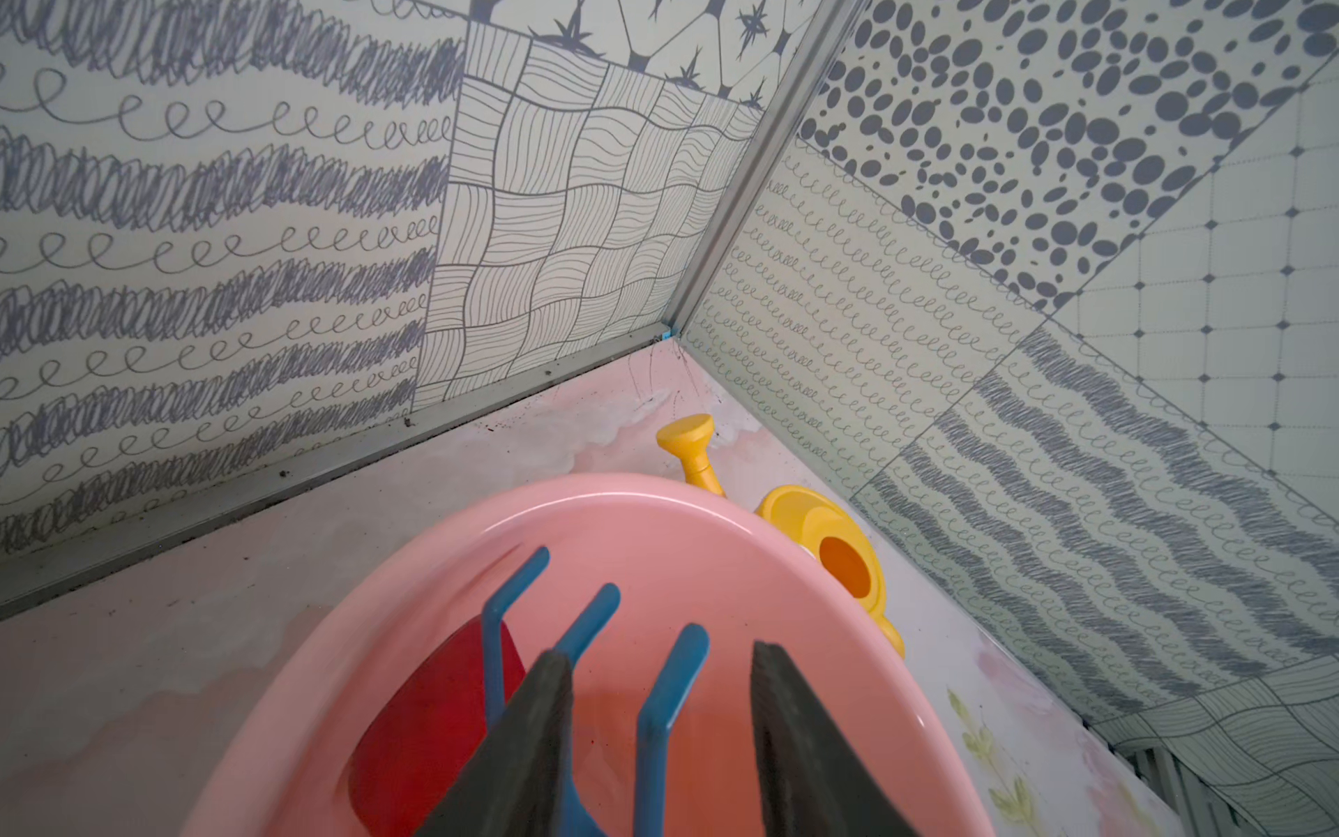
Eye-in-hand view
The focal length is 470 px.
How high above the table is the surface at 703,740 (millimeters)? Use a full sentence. Relative to the table, the height of the surface at 703,740 is 77 mm.
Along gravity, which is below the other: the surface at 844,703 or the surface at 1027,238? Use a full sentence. The one that's lower is the surface at 844,703.
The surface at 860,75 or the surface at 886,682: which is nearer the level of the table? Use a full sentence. Of the surface at 860,75 and the surface at 886,682, the surface at 886,682 is lower.
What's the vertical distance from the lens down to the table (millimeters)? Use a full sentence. The lens's height over the table is 315 mm.
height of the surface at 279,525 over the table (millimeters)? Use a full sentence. Relative to the table, the height of the surface at 279,525 is 0 mm.
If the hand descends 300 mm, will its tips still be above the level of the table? No.
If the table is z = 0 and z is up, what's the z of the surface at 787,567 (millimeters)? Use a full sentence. Measured up from the table, the surface at 787,567 is at 180 mm.
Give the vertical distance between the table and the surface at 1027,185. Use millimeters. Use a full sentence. Relative to the table, the height of the surface at 1027,185 is 328 mm.
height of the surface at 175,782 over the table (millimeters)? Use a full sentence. The surface at 175,782 is 0 mm above the table.
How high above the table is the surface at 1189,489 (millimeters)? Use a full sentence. The surface at 1189,489 is 213 mm above the table.
